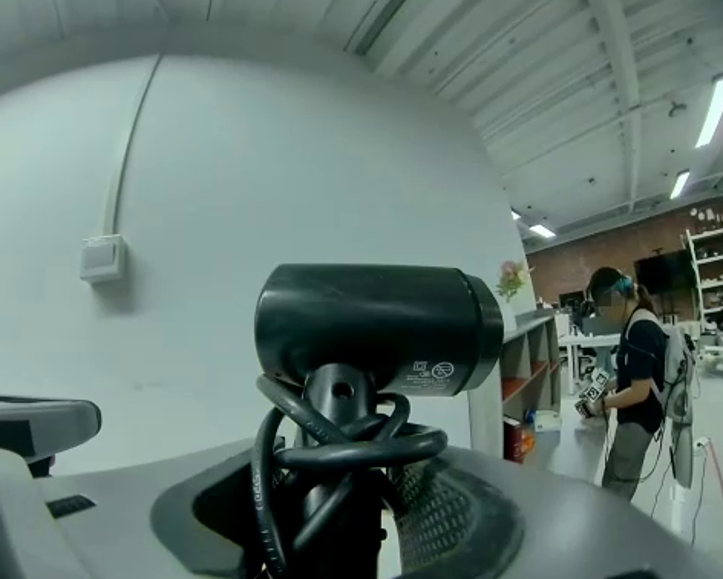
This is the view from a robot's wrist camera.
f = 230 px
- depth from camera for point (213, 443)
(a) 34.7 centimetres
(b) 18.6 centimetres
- (a) 34.7 centimetres
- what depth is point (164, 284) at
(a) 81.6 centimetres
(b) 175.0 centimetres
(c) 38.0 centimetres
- (c) 38.0 centimetres
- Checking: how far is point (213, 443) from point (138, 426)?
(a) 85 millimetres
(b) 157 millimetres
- (b) 157 millimetres
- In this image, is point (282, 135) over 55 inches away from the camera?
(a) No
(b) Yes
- (a) No
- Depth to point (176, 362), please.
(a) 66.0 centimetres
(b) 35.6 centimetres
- (b) 35.6 centimetres
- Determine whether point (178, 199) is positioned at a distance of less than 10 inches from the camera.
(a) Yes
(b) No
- (b) No
